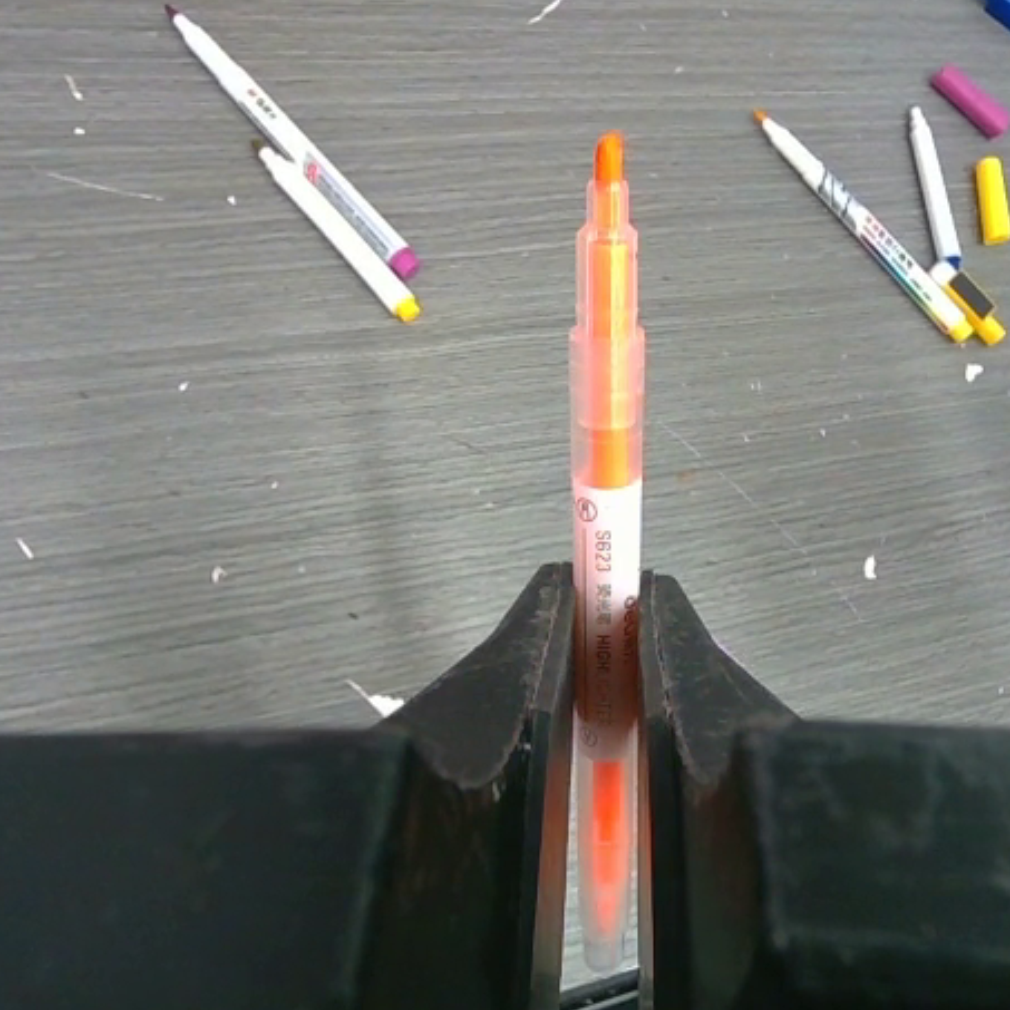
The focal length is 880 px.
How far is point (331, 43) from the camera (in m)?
0.34
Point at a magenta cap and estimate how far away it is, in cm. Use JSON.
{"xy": [959, 90], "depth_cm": 41.0}
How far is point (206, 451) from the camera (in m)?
0.29
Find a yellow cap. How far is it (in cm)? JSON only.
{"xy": [995, 208], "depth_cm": 39.7}
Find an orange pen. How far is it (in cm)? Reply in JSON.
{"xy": [607, 340], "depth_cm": 11.3}
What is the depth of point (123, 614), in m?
0.27
